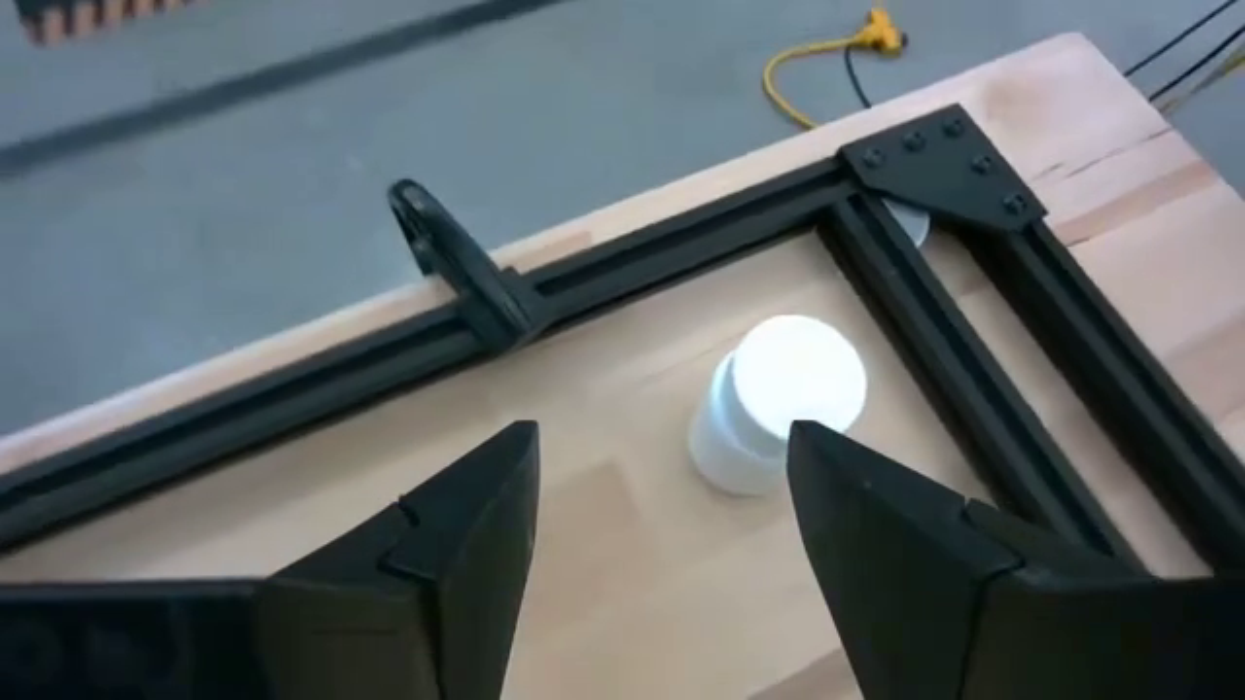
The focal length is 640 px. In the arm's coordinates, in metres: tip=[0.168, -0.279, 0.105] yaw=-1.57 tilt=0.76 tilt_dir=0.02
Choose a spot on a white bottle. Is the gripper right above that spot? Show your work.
White bottle: at (788, 378)
Spot straight below the gripper: (656, 533)
Gap right in the image ≈ 0.033 m
Gap up in the image ≈ 0.032 m
Image right, in the arm's axes = (cos(yaw), sin(yaw)) = (cos(-1.57), sin(-1.57)) = (0.001, -1.000)
Image up, in the arm's axes = (-sin(yaw), cos(yaw)) = (1.000, 0.001)
Move = gap right × image right + gap up × image up = 0.033 × (0.001, -1.000) + 0.032 × (1.000, 0.001) = (0.032, -0.033) m
Target = tip + move = (0.168, -0.279) + (0.032, -0.033) = (0.200, -0.312) m
Distance to move = √(0.032² + (-0.033)²) = 0.046 m
Lined up (within 0.02 m)? 0.046 ≥ 0.02, so no
